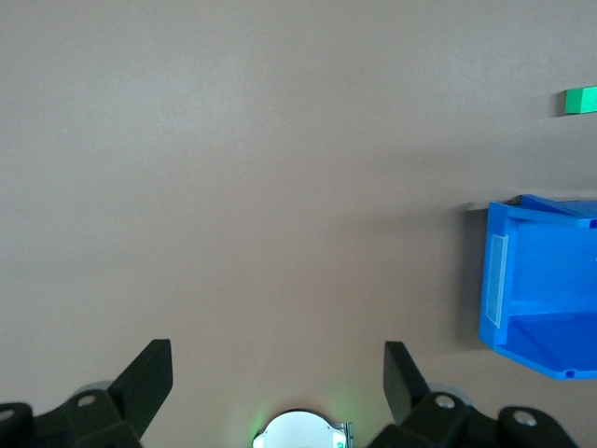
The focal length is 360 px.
Input: Report the point-to-point distance between the spot at [134, 66] and the spot at [395, 365]. (Unit: mm)
Output: 594
Input: Depth reading at the spot at [134, 66]? (Unit: mm)
Output: 554
Input: From where this photo was taken, how far away is the spot at [26, 106]? (Unit: mm)
Output: 571
